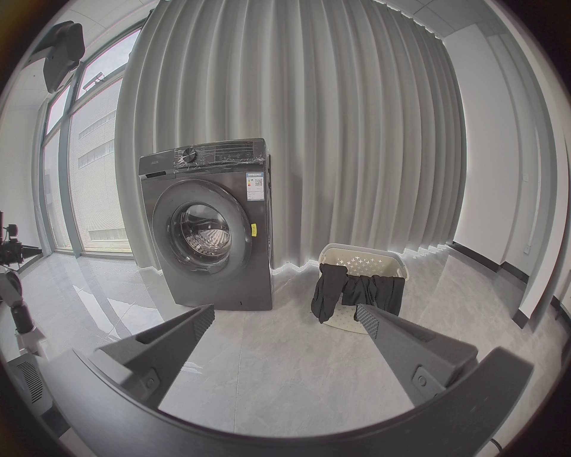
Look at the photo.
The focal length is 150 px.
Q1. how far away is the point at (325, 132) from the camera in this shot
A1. roughly 93.8 centimeters

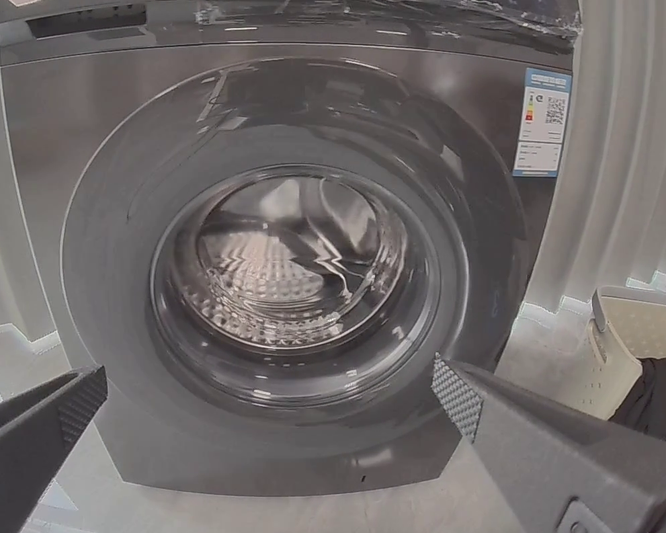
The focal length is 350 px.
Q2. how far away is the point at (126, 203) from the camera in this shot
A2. roughly 26.3 centimeters

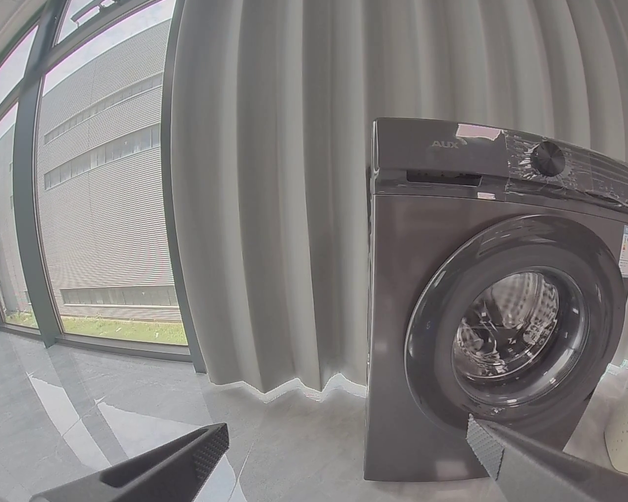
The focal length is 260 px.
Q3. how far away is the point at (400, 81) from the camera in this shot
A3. roughly 74.9 centimeters

